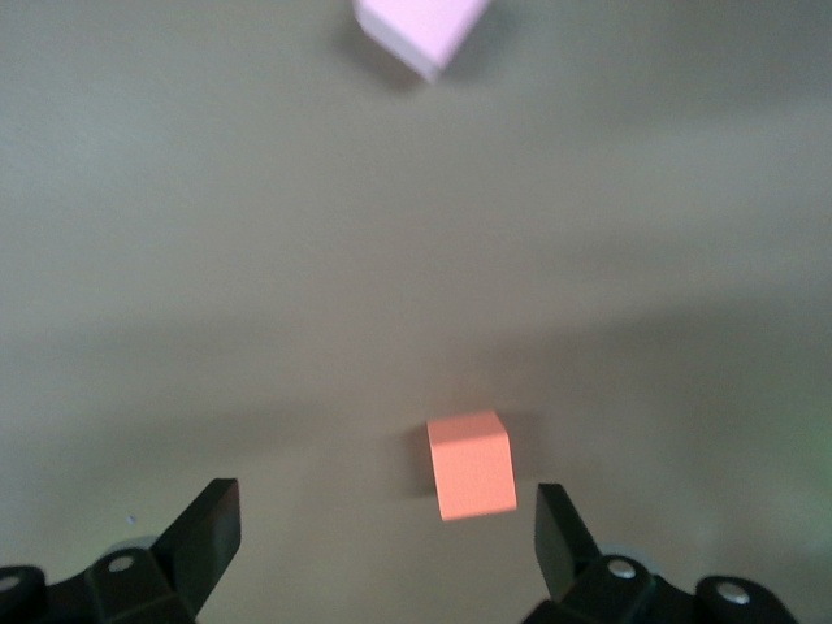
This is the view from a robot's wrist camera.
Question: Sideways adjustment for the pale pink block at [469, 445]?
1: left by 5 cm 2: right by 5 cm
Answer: 2

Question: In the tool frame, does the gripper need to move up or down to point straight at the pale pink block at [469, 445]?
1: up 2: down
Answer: 2

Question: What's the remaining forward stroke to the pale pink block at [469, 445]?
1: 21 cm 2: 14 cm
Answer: 1

